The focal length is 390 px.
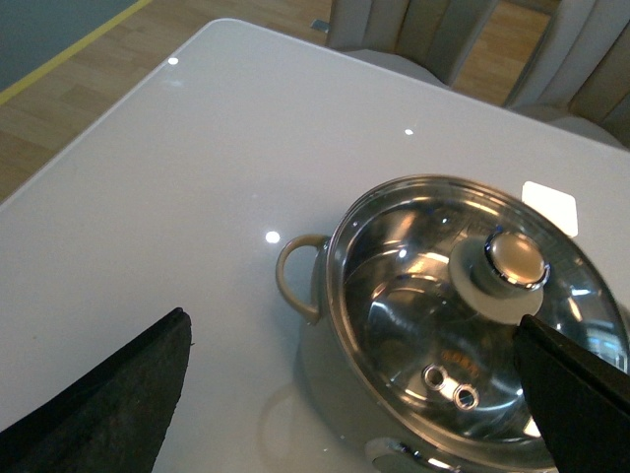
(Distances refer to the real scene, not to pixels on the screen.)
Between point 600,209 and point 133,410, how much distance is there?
70.2 cm

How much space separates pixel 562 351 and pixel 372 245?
0.274m

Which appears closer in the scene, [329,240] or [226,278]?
[329,240]

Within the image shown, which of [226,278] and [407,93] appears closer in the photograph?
[226,278]

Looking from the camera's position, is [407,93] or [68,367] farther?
[407,93]

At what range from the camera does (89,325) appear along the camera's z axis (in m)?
0.380

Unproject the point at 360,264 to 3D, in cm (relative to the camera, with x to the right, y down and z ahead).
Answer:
(4.2, 2.1, 35.8)

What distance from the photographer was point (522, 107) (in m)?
1.233

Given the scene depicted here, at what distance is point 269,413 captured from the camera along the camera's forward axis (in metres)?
0.356

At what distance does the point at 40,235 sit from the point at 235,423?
29.9 cm

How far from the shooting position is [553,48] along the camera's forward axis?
1.092 m

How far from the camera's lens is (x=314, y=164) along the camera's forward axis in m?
0.557

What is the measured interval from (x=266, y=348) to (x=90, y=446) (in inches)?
13.22

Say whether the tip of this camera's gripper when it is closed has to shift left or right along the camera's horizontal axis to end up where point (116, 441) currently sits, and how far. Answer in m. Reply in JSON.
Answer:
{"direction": "left", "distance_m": 0.045}

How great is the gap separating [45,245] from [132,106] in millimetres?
256

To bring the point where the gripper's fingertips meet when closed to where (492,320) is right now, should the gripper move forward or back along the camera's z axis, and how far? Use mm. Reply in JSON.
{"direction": "forward", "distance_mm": 150}

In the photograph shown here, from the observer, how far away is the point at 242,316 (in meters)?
0.407

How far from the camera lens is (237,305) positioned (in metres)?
0.412

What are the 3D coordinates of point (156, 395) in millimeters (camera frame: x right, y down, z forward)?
(-34, 33, 83)

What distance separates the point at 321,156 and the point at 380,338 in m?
0.298

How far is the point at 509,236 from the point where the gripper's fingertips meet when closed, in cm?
20.1

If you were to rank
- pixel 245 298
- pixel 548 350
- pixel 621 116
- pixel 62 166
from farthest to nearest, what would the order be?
pixel 621 116
pixel 62 166
pixel 245 298
pixel 548 350

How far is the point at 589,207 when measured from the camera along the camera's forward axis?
0.590 metres

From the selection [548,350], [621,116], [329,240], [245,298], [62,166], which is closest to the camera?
[548,350]

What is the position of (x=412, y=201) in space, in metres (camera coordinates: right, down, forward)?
(0.088, -0.036, 0.349)

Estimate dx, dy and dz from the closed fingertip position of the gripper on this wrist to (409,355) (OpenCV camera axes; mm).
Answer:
(79, 82, 257)

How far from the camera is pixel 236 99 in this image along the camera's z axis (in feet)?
2.036
